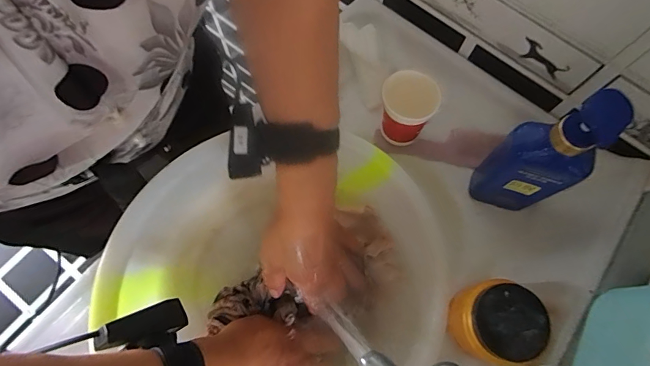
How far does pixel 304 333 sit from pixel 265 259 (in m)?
0.120

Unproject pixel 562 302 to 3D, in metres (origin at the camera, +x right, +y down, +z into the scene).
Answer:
(0.261, 0.131, 0.417)

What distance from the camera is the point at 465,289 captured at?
1.453ft

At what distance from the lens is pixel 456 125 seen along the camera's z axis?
543mm

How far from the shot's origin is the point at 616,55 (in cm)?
39.9

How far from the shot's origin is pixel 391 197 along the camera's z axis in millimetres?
474

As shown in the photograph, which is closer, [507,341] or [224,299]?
[507,341]

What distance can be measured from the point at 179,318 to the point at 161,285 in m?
0.101

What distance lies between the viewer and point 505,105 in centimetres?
51.8

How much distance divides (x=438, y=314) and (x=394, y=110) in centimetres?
24.7

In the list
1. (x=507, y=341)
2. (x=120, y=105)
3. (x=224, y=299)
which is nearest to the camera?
(x=120, y=105)

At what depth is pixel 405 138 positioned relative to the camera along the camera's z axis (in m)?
0.519

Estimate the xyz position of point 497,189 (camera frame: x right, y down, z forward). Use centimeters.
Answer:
(21.0, 0.8, 46.2)

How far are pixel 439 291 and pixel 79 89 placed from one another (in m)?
0.401

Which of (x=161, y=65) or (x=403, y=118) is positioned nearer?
(x=161, y=65)

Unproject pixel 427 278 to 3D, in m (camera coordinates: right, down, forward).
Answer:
(0.124, 0.113, 0.462)

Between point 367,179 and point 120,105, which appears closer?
point 120,105

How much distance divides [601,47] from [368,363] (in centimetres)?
40.9

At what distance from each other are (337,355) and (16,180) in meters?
0.354

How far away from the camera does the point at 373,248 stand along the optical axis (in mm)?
499

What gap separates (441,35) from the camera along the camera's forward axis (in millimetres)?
536

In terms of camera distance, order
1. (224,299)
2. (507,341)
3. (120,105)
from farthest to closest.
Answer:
(224,299) > (507,341) > (120,105)

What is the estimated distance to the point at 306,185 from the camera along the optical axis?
0.368 metres
